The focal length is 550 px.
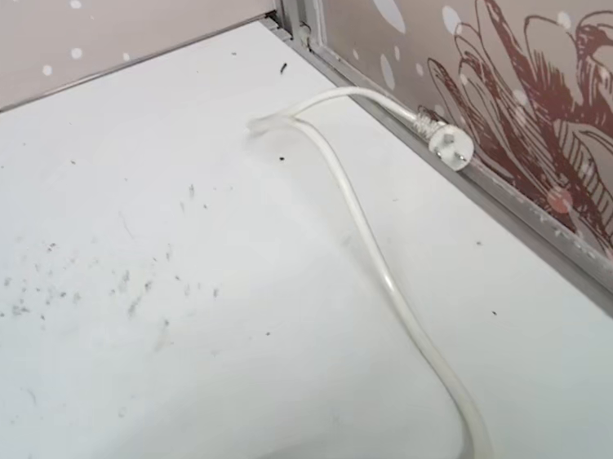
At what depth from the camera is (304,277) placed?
0.298 m

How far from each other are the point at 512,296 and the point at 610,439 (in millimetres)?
73

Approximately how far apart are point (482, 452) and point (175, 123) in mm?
304

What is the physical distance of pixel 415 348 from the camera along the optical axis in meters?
0.259

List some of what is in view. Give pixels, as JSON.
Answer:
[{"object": "white cable", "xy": [384, 267]}]

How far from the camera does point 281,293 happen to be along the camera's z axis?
29.2 cm

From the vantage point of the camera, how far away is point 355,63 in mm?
527

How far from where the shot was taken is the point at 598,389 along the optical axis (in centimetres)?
23.4

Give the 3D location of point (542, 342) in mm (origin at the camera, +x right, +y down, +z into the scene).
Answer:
(109, 48, 252)

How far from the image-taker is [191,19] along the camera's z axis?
0.537 meters

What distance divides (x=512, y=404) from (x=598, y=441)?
0.034 meters

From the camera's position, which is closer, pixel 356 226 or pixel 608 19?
pixel 608 19

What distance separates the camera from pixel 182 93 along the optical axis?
445 mm

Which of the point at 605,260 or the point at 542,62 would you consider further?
the point at 605,260

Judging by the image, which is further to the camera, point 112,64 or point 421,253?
point 112,64

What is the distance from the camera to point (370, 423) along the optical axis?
23.8 centimetres

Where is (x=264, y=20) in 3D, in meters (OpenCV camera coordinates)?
(-0.042, -0.203, 0.561)

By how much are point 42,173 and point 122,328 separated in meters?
0.162
